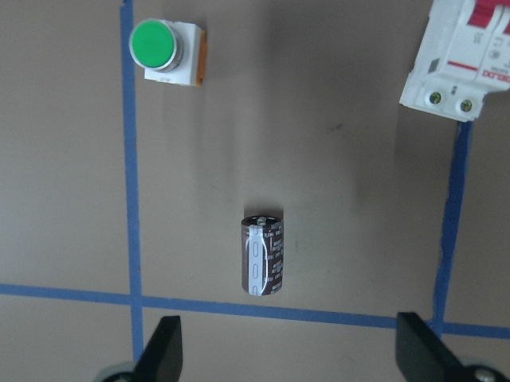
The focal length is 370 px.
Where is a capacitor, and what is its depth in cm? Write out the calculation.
Position in the image: (260, 231)
Edge pixels: (262, 216), (262, 294)
Apparent size = 294 - 216 = 78 px
Real size ~ 5.6 cm
Distance = focal length * real size / apparent size = 370 * 5.6 / 78 = 26.6 cm
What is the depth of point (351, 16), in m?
0.244
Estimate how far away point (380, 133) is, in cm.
25.7
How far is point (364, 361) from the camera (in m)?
0.293
